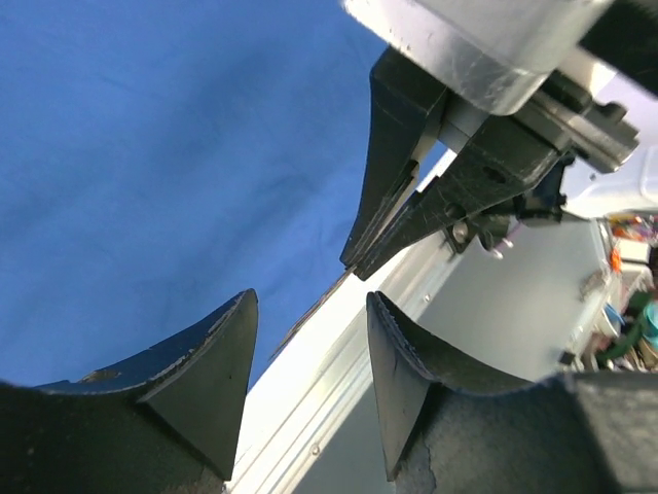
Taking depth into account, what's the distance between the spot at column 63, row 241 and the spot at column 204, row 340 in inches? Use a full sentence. The real-world distance between the spot at column 63, row 241 and the spot at column 204, row 340 is approximately 10.0 in.
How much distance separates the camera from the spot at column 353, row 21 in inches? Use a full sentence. Looking through the camera, the spot at column 353, row 21 is about 16.4 in away.
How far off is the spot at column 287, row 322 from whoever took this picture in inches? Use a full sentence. The z-distance from the camera to the spot at column 287, row 322 is 16.3 in.
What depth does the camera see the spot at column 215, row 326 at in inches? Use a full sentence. The distance between the lens and the spot at column 215, row 326 is 4.1 in.
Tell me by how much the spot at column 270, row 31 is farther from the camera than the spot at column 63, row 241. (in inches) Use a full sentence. The camera's distance to the spot at column 270, row 31 is greater than its distance to the spot at column 63, row 241 by 2.9 in.
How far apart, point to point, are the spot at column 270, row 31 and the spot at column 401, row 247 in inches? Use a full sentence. The real-world distance between the spot at column 270, row 31 and the spot at column 401, row 247 is approximately 11.2 in.
